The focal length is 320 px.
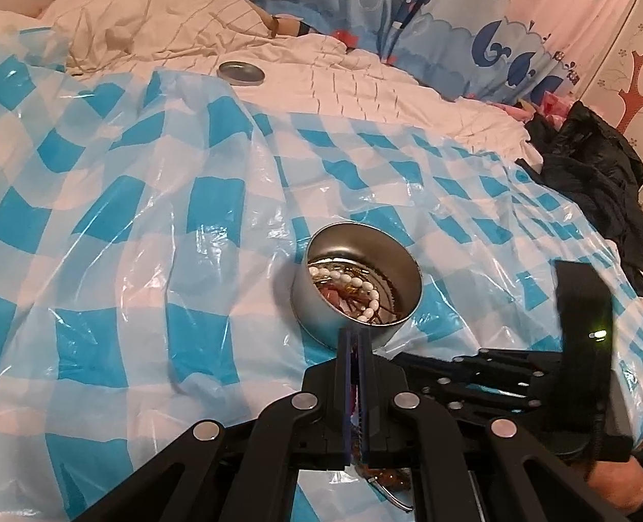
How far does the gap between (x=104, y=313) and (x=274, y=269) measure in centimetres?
14.3

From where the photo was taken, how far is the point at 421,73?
35.92 inches

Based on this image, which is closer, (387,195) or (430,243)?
(430,243)

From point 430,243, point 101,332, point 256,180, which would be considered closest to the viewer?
point 101,332

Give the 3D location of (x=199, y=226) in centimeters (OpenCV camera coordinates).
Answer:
(-9.2, -2.6, 22.4)

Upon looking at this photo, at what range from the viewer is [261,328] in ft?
0.744

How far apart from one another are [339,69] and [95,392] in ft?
2.852

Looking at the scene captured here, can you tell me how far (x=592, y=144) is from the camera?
28.89 inches

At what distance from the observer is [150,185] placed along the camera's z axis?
0.229m

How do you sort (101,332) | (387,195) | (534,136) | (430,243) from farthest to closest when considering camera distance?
(534,136), (387,195), (430,243), (101,332)

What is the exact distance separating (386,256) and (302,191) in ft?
0.394

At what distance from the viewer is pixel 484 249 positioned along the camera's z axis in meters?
0.363

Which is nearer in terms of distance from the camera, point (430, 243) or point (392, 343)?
point (392, 343)

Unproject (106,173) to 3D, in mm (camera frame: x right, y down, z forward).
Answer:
(-190, -74, 220)

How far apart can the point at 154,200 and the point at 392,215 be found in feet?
0.810

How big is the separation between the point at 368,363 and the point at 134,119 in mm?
359

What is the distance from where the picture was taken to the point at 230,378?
0.651 feet

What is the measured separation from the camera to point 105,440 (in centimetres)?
12.1

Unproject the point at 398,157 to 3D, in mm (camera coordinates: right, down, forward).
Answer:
(118, -160, 458)

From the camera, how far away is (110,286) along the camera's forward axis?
0.604 feet

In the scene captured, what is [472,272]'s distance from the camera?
29.4 cm

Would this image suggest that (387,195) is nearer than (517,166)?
Yes

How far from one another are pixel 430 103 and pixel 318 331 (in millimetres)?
793
